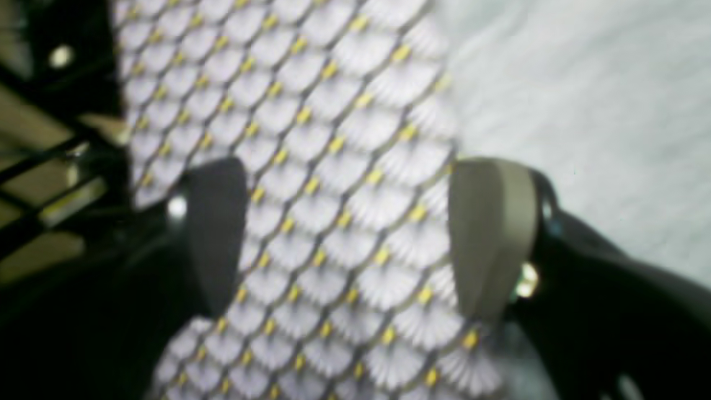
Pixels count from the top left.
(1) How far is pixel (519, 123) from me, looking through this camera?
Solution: about 15.9 centimeters
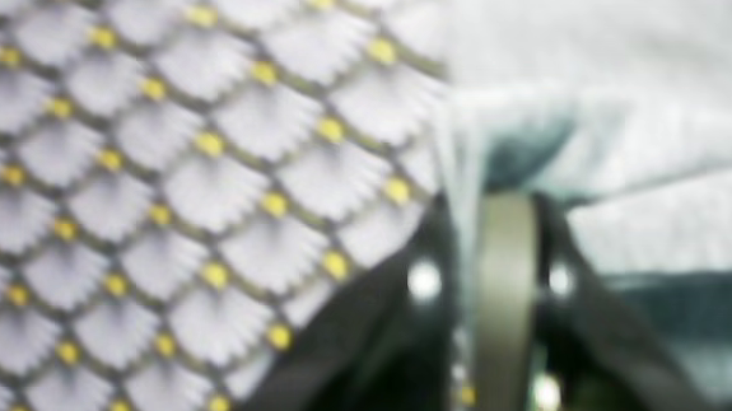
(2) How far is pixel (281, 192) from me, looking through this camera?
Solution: about 21.7 centimeters
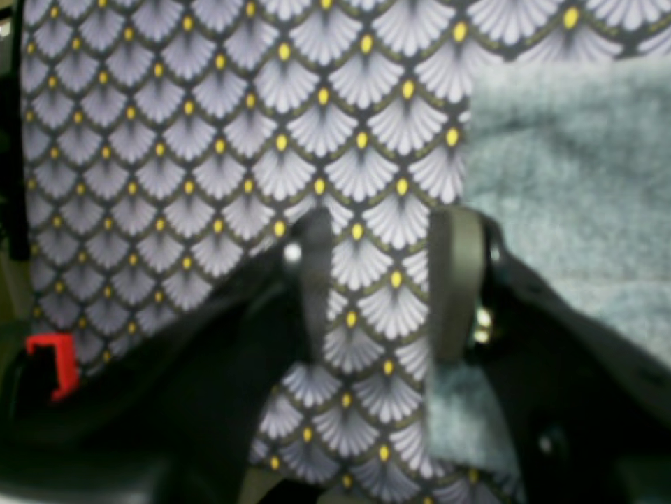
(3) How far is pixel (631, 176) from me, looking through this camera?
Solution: about 10.9 centimeters
